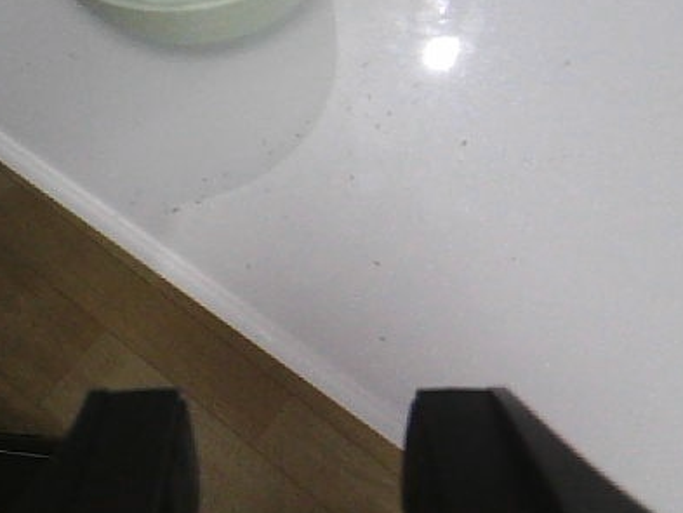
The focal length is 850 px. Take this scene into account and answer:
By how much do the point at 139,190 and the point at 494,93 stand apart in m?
0.15

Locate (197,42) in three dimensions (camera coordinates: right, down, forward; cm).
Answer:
(-5.5, -8.2, 32.4)

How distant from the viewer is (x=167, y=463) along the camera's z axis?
0.09 meters

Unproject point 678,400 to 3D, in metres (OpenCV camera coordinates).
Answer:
(0.115, 0.049, 0.307)

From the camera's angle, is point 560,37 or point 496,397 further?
point 560,37

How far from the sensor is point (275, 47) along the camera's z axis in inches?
13.94

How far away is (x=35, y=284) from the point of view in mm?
1138

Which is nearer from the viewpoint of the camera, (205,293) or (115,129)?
(205,293)

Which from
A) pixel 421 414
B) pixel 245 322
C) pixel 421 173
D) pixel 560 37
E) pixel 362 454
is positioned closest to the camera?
pixel 421 414

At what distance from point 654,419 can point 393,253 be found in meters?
0.10

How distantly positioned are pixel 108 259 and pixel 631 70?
90.9cm

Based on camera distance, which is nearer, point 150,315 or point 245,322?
point 245,322

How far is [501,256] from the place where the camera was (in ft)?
1.06

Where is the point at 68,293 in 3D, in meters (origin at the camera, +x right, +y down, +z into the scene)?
(-0.367, 0.049, 1.132)

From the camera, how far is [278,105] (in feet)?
1.13

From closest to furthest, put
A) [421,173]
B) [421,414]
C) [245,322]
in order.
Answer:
[421,414]
[245,322]
[421,173]

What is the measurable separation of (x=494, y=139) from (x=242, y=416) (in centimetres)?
79.6

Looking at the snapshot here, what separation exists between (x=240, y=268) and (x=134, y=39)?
11.4cm

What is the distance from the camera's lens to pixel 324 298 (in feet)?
1.04

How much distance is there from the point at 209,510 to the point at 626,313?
0.82 meters

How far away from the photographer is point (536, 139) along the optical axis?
0.34m

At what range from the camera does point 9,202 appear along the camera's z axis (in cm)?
117.8

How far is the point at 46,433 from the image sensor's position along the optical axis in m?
1.07
